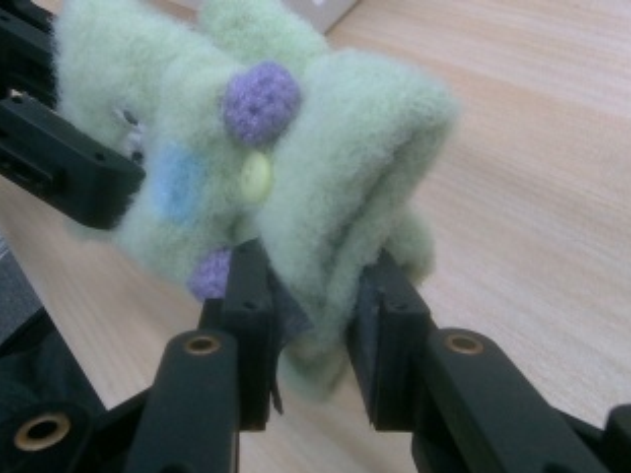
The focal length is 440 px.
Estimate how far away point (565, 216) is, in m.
0.135
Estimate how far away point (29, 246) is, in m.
0.217
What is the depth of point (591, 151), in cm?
14.3
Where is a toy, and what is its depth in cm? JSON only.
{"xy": [291, 128], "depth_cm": 8.8}
